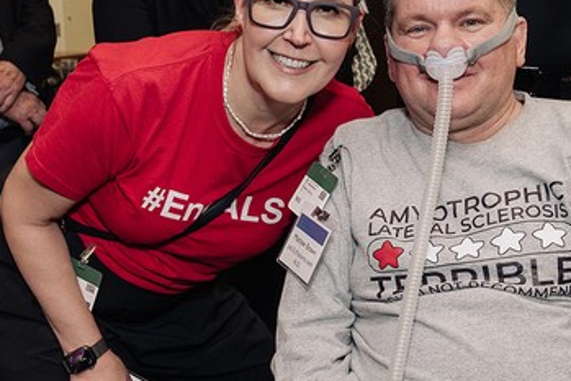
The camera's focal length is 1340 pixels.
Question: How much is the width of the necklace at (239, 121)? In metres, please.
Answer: Just about 0.109 m.

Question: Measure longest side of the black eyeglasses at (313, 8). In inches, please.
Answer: It's about 5.3 in long.

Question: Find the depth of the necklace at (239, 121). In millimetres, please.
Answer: Depth: 1670 mm.

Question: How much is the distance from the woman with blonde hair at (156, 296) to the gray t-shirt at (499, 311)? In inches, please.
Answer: Close to 18.7 in.

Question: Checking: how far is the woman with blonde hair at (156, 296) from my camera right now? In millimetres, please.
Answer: Looks like 1757 mm.

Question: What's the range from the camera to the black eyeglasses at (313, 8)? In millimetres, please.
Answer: The camera is 1586 mm from the black eyeglasses at (313, 8).

